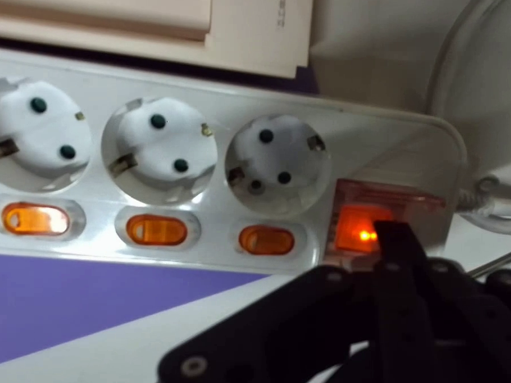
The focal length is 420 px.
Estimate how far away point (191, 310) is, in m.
0.214
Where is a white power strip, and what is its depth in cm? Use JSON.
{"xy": [390, 148], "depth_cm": 15.9}
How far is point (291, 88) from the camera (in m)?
0.179
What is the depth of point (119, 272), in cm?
20.2
